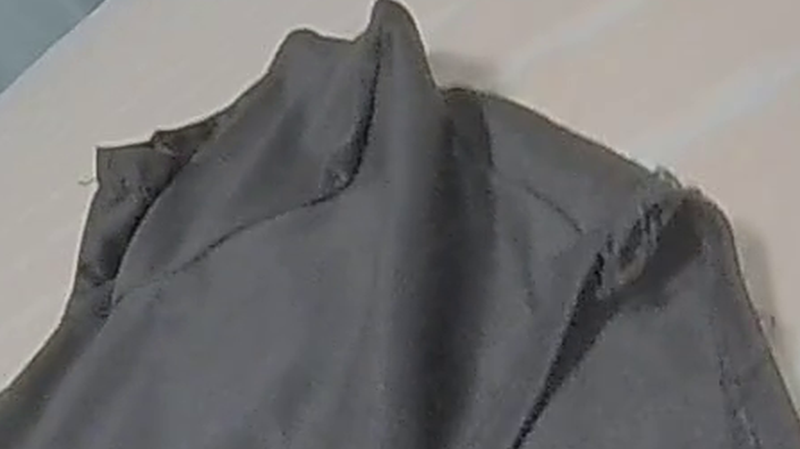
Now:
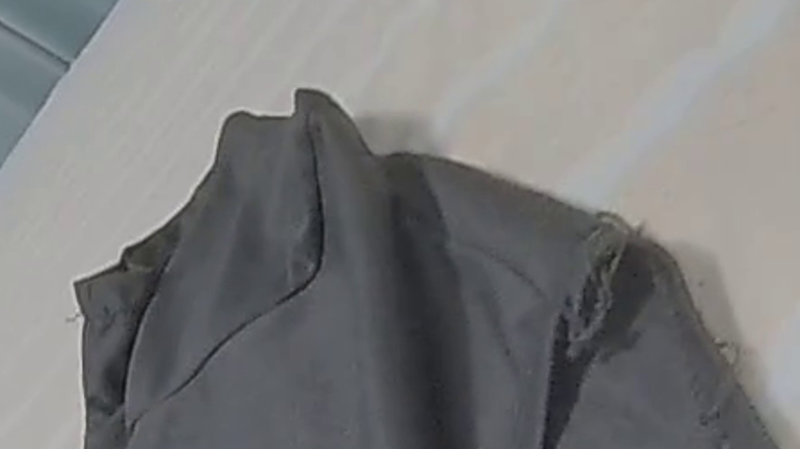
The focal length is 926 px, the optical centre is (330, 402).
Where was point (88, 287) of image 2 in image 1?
[110, 156]
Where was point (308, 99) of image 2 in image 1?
[387, 10]
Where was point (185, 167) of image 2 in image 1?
[238, 69]
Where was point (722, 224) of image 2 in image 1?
[780, 208]
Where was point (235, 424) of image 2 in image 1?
[225, 312]
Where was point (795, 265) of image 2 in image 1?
out of view
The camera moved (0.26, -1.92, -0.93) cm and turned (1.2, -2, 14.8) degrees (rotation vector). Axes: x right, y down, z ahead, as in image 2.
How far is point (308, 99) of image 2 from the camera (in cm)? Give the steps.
In image 1: (387, 10)
Lens distortion: too large to triangulate
Estimated depth ≈ 27.3 cm
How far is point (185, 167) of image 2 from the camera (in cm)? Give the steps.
In image 1: (238, 69)
Lens distortion: too large to triangulate
Estimated depth ≈ 50.5 cm
